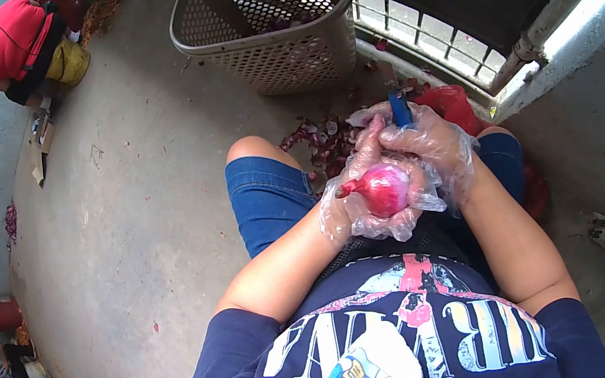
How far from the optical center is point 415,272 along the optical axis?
11.05 inches

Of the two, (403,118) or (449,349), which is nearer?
(449,349)

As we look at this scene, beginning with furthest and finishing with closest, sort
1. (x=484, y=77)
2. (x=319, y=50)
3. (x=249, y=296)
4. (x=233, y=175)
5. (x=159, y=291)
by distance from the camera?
1. (x=159, y=291)
2. (x=484, y=77)
3. (x=319, y=50)
4. (x=233, y=175)
5. (x=249, y=296)

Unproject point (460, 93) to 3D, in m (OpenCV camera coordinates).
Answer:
(0.388, -0.237, 0.596)

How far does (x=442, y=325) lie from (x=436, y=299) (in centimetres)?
2.9

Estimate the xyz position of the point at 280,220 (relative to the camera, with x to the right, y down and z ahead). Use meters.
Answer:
(-0.035, 0.050, 0.441)

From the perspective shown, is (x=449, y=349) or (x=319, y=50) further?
(x=319, y=50)

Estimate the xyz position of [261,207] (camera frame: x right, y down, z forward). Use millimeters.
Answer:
(-63, 29, 438)

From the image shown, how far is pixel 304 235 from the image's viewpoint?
0.321 m

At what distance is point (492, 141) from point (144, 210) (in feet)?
3.929

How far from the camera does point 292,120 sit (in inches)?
34.54

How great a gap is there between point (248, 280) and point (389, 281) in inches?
6.23

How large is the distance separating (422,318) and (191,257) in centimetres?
94.3

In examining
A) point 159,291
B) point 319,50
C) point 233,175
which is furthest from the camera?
point 159,291

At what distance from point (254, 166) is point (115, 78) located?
1275 millimetres

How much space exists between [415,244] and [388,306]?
13.2 centimetres

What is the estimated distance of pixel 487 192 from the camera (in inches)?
9.95

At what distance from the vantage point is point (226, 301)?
1.029 feet

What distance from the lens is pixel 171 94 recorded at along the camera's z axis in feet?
3.467

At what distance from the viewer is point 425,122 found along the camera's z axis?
0.260 m

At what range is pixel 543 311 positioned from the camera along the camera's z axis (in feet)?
0.623

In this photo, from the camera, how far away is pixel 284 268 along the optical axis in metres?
0.312

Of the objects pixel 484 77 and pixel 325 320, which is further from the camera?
pixel 484 77
